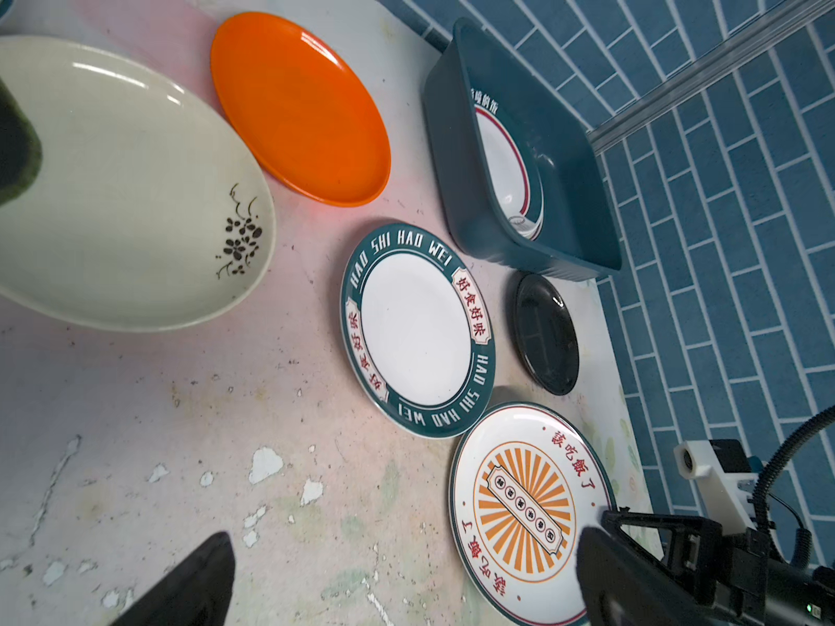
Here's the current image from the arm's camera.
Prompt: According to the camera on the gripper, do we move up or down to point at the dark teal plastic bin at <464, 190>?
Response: Up.

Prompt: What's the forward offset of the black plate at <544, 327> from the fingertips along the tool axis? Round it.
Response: Around 0.36 m.

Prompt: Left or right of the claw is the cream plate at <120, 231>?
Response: Left.

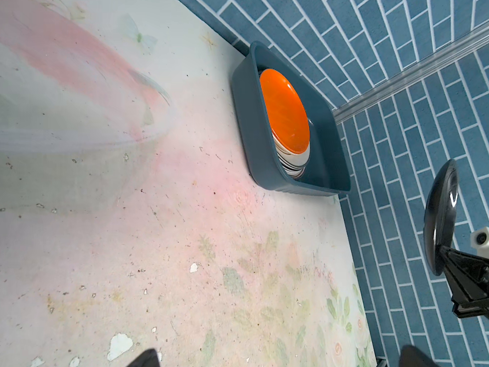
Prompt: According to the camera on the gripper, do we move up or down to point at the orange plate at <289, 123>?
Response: Up.

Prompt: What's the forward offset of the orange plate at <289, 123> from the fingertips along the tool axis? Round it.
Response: Around 0.42 m.

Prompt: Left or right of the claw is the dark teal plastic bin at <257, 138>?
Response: Left.

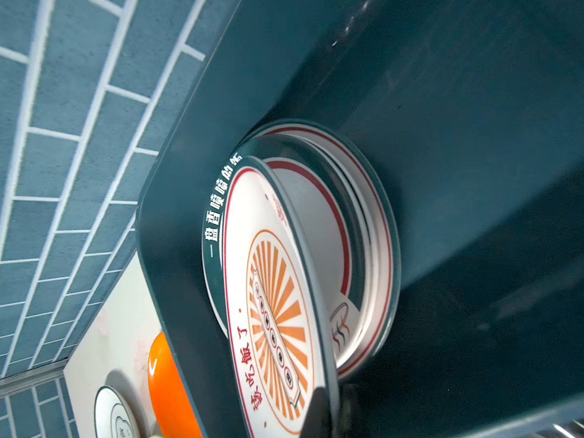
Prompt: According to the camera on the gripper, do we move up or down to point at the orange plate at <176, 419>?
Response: Down.

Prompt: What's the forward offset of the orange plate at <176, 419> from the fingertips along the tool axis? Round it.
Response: Around 0.16 m.

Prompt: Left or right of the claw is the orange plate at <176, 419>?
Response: Left.

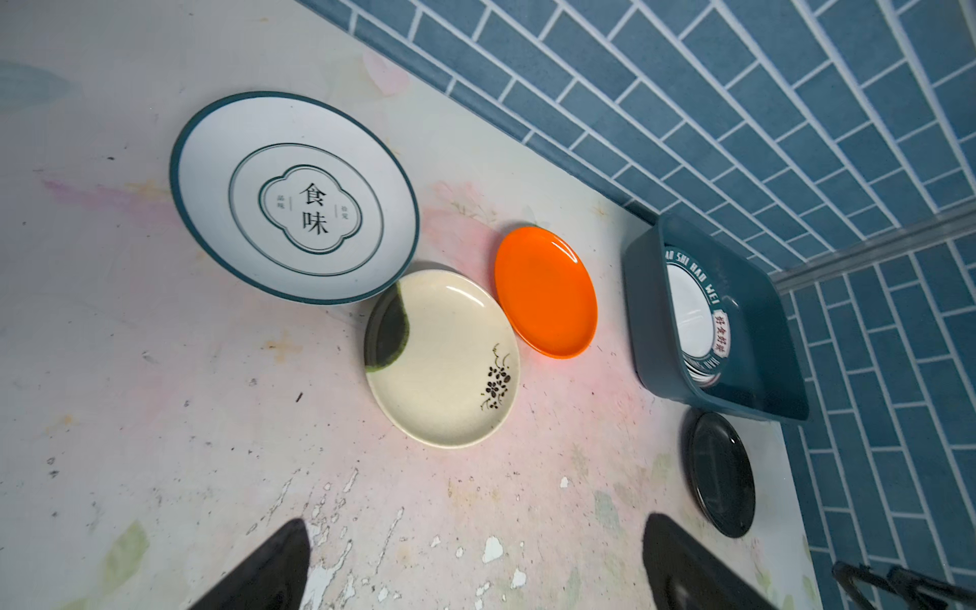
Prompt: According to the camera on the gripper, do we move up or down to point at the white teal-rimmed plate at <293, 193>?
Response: Up.

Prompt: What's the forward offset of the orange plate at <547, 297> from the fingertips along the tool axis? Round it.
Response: Around 0.32 m.

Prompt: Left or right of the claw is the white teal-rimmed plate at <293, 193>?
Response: Left.

